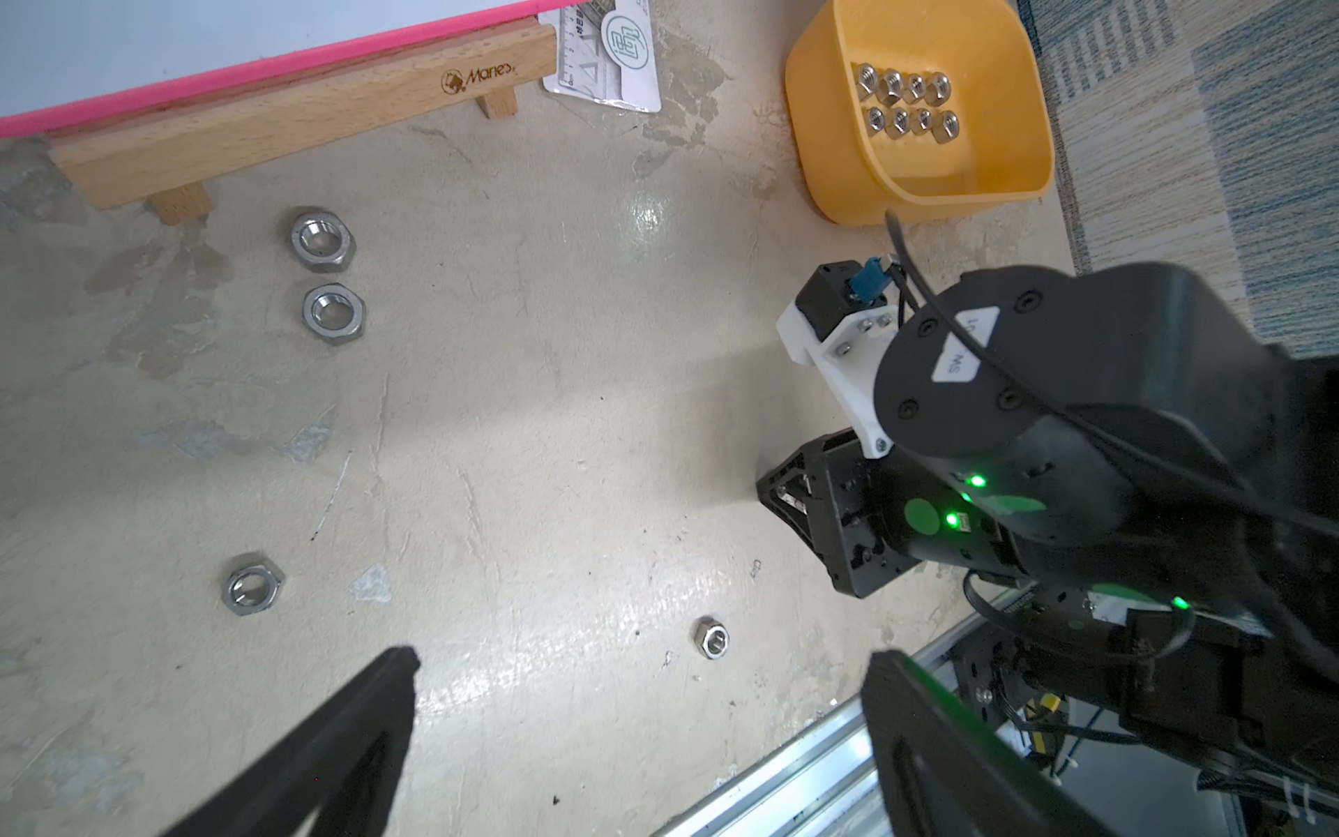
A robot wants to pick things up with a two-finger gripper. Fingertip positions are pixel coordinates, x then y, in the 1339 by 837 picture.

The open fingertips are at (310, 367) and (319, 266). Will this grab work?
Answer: No

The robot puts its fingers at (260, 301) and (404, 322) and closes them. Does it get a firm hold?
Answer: Yes

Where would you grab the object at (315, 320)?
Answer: [[284, 346], [386, 293]]

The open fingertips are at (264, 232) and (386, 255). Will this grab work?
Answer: Yes

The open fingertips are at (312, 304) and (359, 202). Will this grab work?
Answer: No

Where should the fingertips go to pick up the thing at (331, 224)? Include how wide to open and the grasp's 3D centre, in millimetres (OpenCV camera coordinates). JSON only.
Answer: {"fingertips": [[271, 264], [376, 232]], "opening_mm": 46, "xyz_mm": [-154, -71, 223]}

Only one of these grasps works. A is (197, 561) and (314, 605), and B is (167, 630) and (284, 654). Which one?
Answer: A

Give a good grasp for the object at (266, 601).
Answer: [[223, 545], [289, 625]]

